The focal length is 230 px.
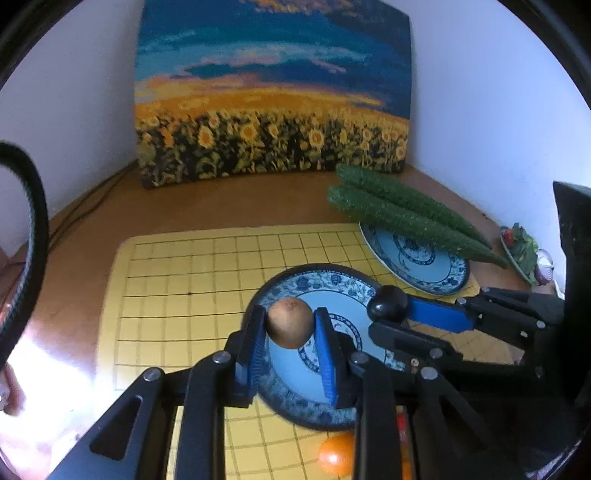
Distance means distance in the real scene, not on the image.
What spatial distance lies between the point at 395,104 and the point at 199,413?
1.637ft

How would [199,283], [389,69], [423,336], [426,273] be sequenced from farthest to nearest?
[389,69] → [426,273] → [199,283] → [423,336]

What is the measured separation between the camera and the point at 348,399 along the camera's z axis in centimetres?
6.1

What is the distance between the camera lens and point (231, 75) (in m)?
0.256

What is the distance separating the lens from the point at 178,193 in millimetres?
289

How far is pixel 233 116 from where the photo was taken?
11.32 inches

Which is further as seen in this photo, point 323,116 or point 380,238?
point 323,116

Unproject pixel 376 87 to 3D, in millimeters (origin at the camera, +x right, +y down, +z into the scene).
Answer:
(149, -279, 336)

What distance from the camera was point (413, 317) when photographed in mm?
137

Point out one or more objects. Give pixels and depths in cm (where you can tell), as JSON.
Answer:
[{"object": "small brown fruit", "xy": [290, 322], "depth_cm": 10.4}, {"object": "orange fruit", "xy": [335, 453]}, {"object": "yellow mat", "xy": [176, 283], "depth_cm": 19.4}, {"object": "sunflower painting", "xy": [271, 90], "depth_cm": 28.8}]

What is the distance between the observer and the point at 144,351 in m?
0.143

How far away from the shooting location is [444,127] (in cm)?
39.9

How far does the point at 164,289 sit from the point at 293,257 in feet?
0.433

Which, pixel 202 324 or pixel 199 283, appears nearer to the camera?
pixel 202 324

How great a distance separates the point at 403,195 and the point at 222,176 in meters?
0.256

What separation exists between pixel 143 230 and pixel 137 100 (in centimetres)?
18.8

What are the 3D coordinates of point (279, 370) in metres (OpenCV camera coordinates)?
(-0.011, 0.098, 0.153)

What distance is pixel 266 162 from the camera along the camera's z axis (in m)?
0.339
